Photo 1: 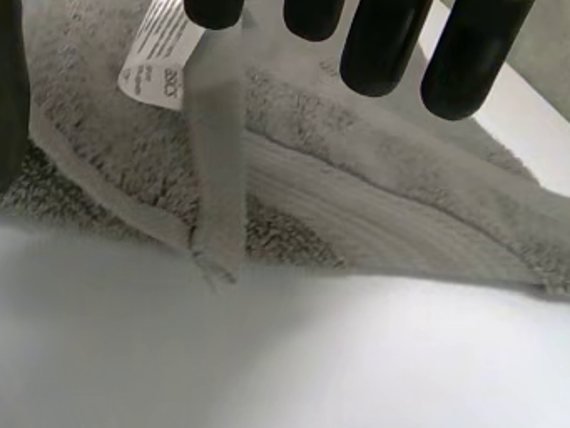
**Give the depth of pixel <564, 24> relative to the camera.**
approx. 22.2in

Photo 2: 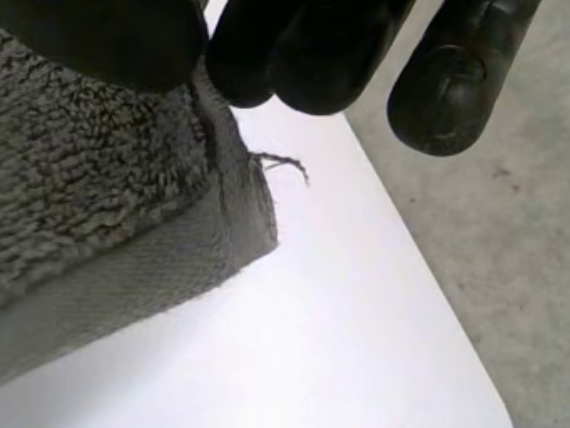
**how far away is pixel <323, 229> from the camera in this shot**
approx. 22.0in

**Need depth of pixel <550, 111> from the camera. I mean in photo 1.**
approx. 22.3in

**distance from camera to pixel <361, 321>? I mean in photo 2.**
approx. 21.1in

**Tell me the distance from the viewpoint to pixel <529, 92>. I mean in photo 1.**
approx. 22.4in

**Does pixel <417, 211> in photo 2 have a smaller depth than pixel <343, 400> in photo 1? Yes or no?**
no

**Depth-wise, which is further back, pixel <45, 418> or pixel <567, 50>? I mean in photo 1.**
pixel <567, 50>

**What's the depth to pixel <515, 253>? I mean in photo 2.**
approx. 25.3in

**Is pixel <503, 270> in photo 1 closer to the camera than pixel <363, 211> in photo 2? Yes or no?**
yes

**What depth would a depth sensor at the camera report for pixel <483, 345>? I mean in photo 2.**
approx. 26.7in

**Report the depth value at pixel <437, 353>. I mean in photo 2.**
approx. 24.1in

